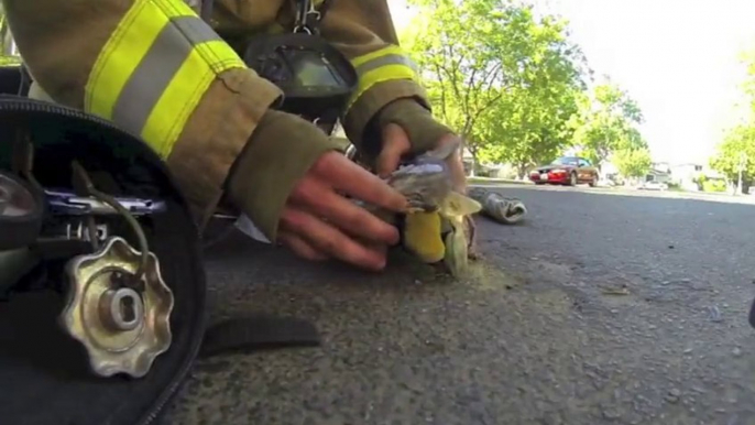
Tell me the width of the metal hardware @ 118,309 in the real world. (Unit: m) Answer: 0.065 m
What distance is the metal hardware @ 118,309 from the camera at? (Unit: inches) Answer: 21.3 in
